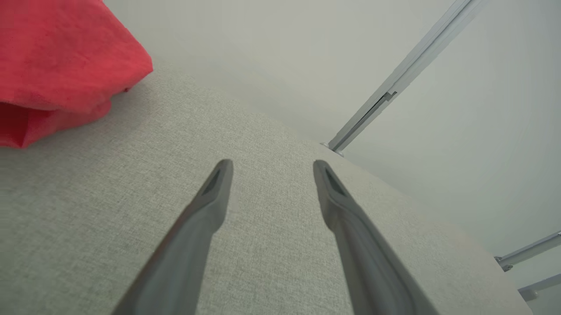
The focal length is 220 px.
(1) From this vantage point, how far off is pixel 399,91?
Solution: 25.3 inches.
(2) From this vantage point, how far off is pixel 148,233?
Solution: 6.4 inches.
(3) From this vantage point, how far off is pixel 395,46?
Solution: 22.5 inches.
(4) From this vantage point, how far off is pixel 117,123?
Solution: 8.5 inches.
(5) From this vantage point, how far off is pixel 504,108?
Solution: 24.5 inches.
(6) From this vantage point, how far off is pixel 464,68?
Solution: 23.0 inches.
